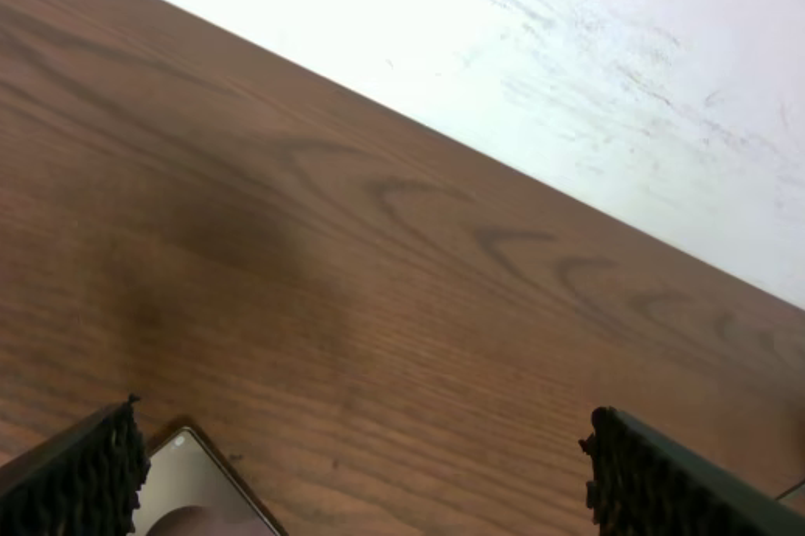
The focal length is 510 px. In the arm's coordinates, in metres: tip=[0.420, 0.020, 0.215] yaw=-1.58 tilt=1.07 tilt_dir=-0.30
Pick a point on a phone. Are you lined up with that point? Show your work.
Phone: at (198, 502)
Spot straight below the gripper: (184, 511)
Error right in the image ≈ 0.006 m
Error up in the image ≈ 0.005 m
Image right, in the arm's axes = (cos(yaw), sin(yaw)) = (cos(-1.58), sin(-1.58)) = (-0.009, -1.000)
Image up, in the arm's axes = (-sin(yaw), cos(yaw)) = (1.000, -0.009)
Move = error right × image right + error up × image up = 0.006 × (-0.009, -1.000) + 0.005 × (1.000, -0.009) = (0.005, -0.006) m
Goal = tip + move = (0.420, 0.020) + (0.005, -0.006) = (0.425, 0.014) m
Distance to move = √(0.005² + (-0.006)²) = 0.008 m
Lined up (within 0.02 m)? 0.008 < 0.02, so yes
